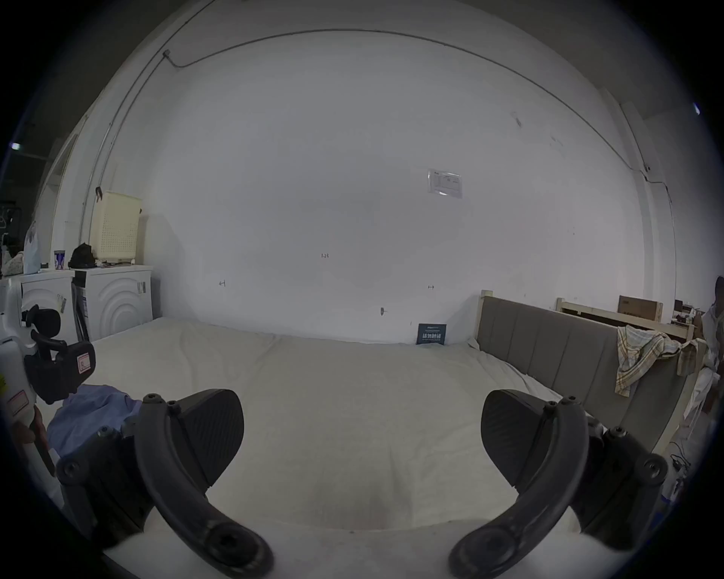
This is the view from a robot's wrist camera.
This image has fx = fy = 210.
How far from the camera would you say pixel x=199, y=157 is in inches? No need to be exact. 41 inches
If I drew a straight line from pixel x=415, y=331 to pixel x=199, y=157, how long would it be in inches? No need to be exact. 74 inches
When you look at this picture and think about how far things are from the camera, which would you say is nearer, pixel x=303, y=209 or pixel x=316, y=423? pixel x=316, y=423
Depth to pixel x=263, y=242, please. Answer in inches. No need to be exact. 44 inches
